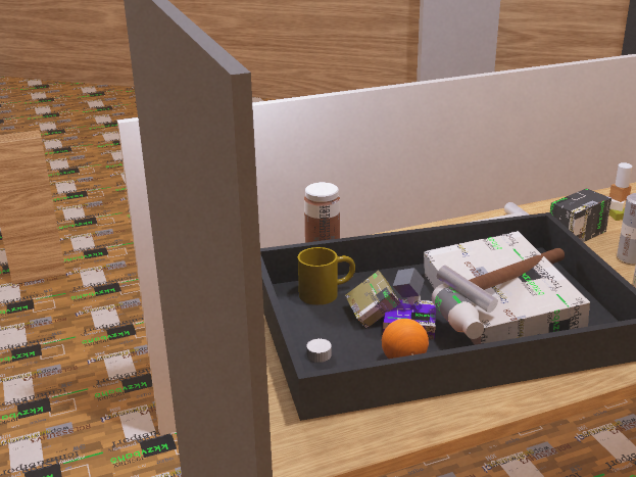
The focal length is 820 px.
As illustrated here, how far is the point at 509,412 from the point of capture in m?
1.20

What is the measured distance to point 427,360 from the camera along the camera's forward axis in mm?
1194

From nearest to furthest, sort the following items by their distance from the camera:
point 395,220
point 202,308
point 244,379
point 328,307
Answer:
point 244,379 < point 202,308 < point 328,307 < point 395,220

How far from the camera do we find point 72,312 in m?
2.63

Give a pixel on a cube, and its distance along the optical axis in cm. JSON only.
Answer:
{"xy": [408, 283], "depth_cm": 136.1}

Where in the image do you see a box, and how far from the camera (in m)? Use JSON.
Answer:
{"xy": [518, 296], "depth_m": 1.361}

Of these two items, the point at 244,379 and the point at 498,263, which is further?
the point at 498,263

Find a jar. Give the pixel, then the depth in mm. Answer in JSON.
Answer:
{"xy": [322, 212], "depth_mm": 1540}

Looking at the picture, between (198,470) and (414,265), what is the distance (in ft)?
1.85

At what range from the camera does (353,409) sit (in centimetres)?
120.3

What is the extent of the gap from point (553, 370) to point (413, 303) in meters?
0.26

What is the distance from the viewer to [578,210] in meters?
1.61

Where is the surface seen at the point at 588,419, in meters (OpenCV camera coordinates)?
(0.711, 0.475, 2.124)

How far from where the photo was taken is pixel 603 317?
1410mm

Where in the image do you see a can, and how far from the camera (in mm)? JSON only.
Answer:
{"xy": [634, 226], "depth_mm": 1538}

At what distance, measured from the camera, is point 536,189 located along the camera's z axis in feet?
7.27

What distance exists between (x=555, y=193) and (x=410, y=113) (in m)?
0.55

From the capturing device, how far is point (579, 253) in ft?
4.92

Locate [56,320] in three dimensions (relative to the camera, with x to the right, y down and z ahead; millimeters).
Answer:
(-819, 256, 2594)

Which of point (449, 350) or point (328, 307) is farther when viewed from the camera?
point (328, 307)

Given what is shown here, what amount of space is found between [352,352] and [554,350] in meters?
0.32
